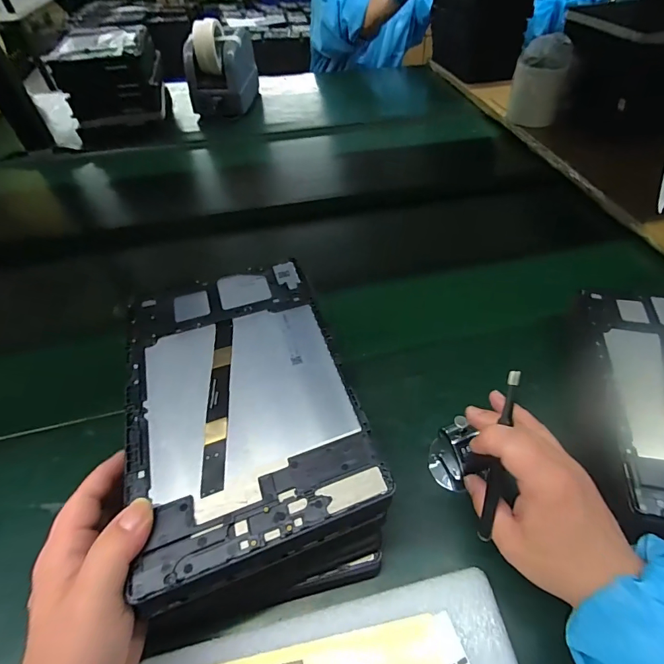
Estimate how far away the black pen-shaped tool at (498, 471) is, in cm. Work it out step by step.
Edges: (512, 370), (486, 541)
True size across the line of sight ≈ 12.3 cm
Size in the image = √((512 - 486)² + (541 - 370)²) = 173 px
Focal length ≈ 410 px
Distance from the camera = focal length · true size / size in the image = 410 · 12.3 / 173 = 29.2 cm
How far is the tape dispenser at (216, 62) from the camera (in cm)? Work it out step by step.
Edges: (211, 17), (211, 119)
True size across the line of sight ≈ 22.4 cm
Size in the image = 119 - 17 = 102 px
Distance from the camera = focal length · true size / size in the image = 410 · 22.4 / 102 = 90.0 cm
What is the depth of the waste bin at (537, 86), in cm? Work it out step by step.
Edges: (559, 32), (523, 127)
True size across the line of sight ≈ 19.9 cm
Size in the image = √((559 - 523)² + (127 - 32)²) = 102 px
Distance from the camera = focal length · true size / size in the image = 410 · 19.9 / 102 = 80.0 cm
